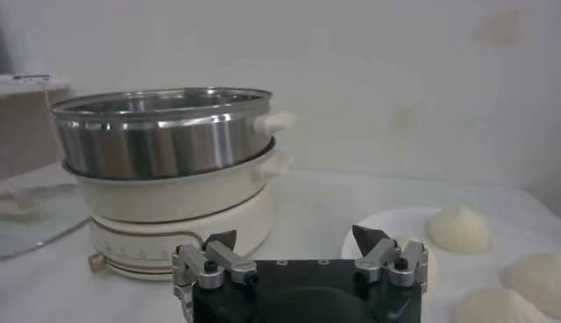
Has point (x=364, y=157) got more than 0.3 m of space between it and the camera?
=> yep
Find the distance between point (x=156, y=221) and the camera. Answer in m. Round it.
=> Estimated at 0.34 m.
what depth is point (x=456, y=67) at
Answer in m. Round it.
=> Close to 0.59 m.
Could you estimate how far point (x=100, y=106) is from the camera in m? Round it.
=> That's 0.44 m.
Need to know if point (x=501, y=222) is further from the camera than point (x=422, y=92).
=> nope
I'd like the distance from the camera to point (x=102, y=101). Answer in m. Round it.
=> I'd estimate 0.46 m.
